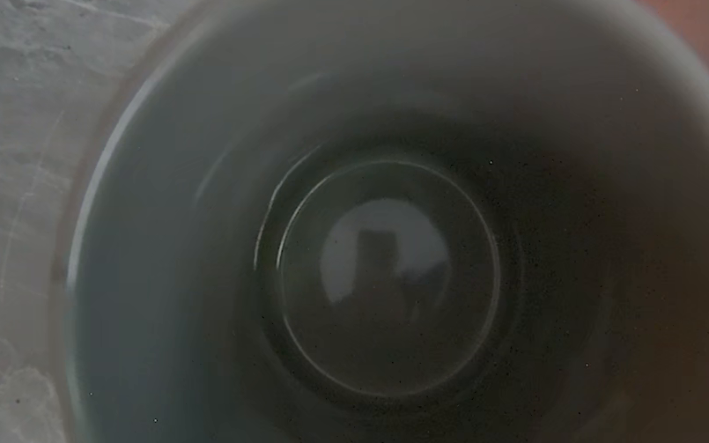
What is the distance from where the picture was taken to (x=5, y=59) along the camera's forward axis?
187mm

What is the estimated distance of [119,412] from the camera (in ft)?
0.232

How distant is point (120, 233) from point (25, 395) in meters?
0.142

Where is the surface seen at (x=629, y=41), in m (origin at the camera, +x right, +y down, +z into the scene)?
(0.030, -0.018, 0.065)

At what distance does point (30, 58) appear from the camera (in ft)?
0.612

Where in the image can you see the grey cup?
[415, 305]

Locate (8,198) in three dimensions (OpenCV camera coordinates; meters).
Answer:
(-0.104, -0.005, 0.185)

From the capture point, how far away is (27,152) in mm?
186

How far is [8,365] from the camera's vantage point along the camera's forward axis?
0.603 feet

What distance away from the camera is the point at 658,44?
6.4 centimetres

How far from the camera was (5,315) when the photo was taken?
0.604ft

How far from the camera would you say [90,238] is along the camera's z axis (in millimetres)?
66
